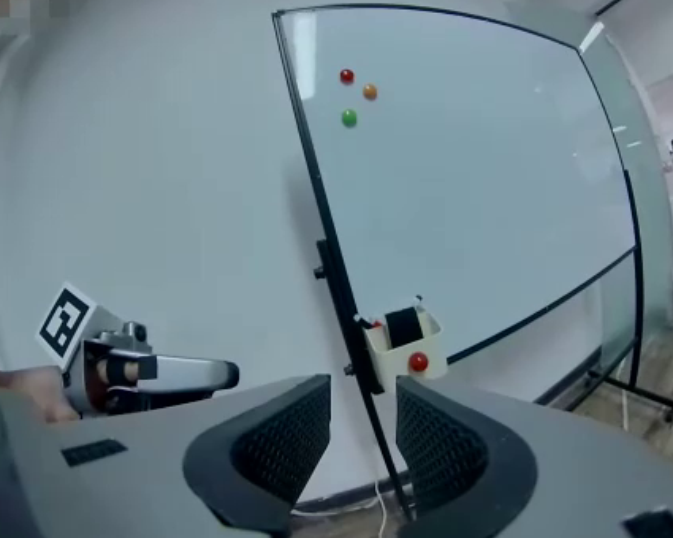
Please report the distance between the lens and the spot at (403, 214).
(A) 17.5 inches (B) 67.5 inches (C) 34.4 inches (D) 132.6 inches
(A)
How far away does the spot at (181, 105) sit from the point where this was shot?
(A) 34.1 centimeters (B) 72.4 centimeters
(B)
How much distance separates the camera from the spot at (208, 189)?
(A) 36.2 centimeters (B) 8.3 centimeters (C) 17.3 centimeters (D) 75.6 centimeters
(D)
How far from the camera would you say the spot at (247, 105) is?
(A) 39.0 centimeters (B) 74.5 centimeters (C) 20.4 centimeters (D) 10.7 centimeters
(B)
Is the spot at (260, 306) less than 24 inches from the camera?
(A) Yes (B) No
(B)
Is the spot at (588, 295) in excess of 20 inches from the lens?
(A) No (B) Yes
(B)
